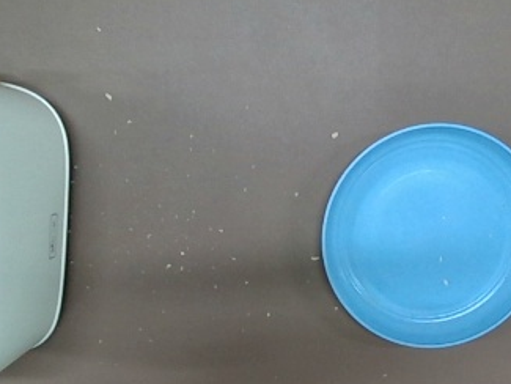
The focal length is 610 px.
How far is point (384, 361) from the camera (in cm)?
58.3
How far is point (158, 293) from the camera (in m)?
0.561
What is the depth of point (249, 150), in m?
0.536
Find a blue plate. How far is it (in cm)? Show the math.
Position in the image: (436, 214)
Endpoints: (434, 125), (434, 347)
Size in the image = 347 - 125 = 222 px
Real size ≈ 19.9 cm
Depth = focal length * real size / size in the image = 610 * 19.9 / 222 = 54.7 cm
